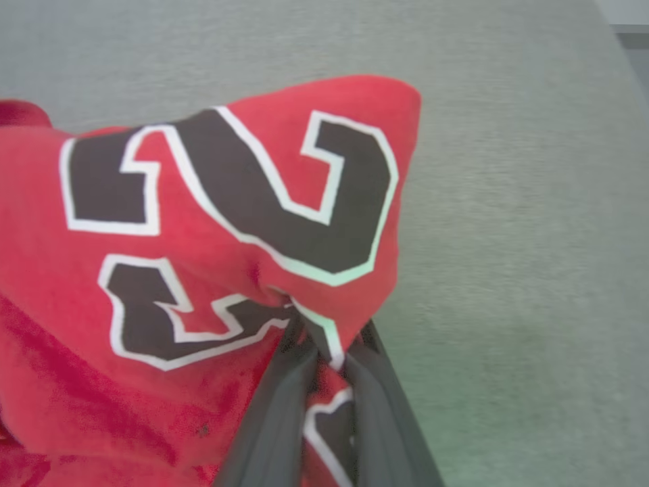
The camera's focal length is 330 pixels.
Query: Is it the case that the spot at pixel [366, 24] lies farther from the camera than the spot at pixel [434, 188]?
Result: yes
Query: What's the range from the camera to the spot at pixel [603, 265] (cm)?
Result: 16.7
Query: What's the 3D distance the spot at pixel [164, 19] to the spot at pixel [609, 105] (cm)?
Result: 29.4
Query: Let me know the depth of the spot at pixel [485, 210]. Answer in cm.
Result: 17.6
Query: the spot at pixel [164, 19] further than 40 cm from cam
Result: no
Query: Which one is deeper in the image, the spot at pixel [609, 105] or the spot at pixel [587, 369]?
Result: spot at pixel [609, 105]
